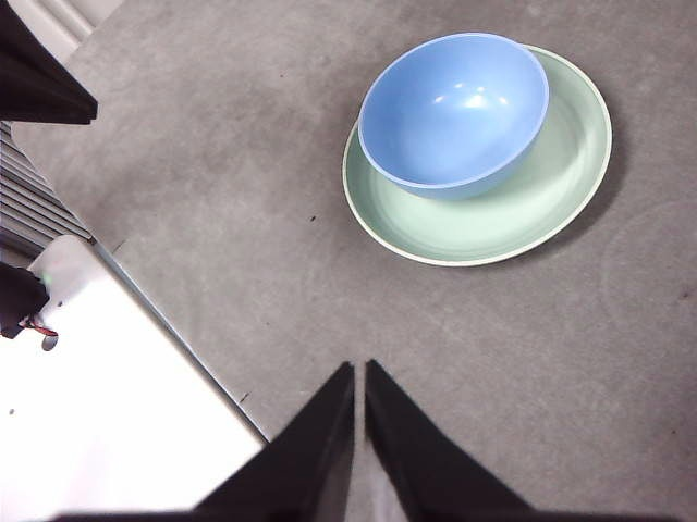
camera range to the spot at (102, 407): 42 centimetres
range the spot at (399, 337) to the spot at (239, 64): 36 centimetres
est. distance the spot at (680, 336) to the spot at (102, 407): 44 centimetres
